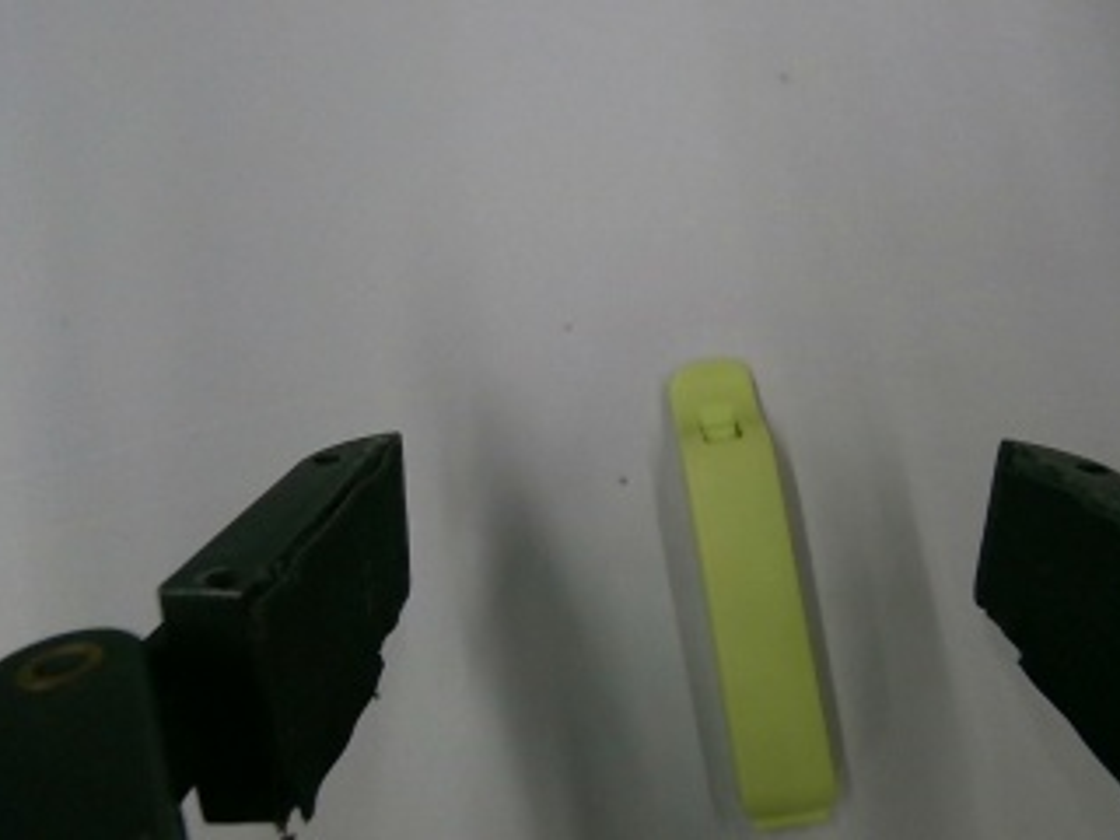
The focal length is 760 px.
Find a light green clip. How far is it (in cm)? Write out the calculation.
Position in the image: (726, 502)
Opposite edges: (708, 601), (798, 584)
Span in the image = √((798 - 708)² + (601 - 584)²) = 92 px
Physical span ≈ 1.3 cm
Distance from the camera = focal length × physical span / span in the image = 760 × 1.3 / 92 = 10.7 cm
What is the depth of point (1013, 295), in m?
0.12
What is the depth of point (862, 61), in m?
0.13
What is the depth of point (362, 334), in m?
0.12
